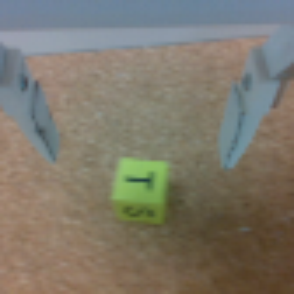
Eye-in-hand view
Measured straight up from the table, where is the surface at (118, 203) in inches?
1.1 in.
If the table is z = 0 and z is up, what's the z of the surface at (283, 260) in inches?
0.0 in.
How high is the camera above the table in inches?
10.3 in.
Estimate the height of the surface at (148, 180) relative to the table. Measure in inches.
1.3 in.
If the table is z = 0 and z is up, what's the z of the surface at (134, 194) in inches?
1.3 in.
